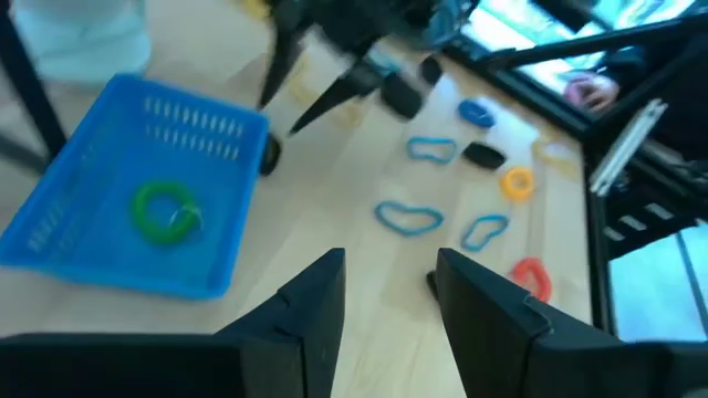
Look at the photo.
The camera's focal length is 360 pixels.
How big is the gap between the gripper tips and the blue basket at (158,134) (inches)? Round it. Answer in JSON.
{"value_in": 10}
